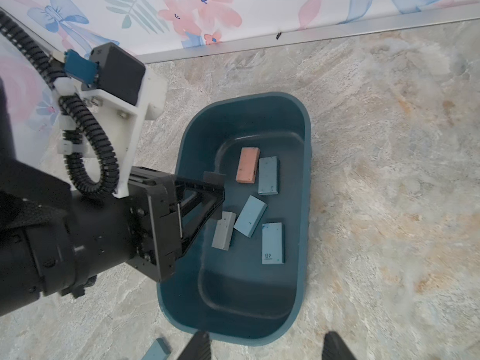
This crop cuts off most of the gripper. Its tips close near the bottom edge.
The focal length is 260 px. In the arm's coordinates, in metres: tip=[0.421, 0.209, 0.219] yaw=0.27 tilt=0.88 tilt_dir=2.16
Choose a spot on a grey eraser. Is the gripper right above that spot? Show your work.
Grey eraser: pixel (224, 230)
Spot straight below the gripper: (338, 318)
Error right in the picture ≈ -0.130 m
Error up in the picture ≈ 0.092 m
Picture right, in the arm's axes = (cos(yaw), sin(yaw)) = (cos(0.27), sin(0.27)) = (0.964, 0.267)
Picture up, in the arm's axes = (-sin(yaw), cos(yaw)) = (-0.267, 0.964)
Move = error right × picture right + error up × picture up = -0.130 × (0.964, 0.267) + 0.092 × (-0.267, 0.964) = (-0.150, 0.054) m
Goal = tip + move = (0.421, 0.209) + (-0.150, 0.054) = (0.271, 0.263) m
Length of the move = √((-0.150)² + 0.054²) = 0.159 m
Lined up (within 0.02 m)? 0.159 ≥ 0.02, so no
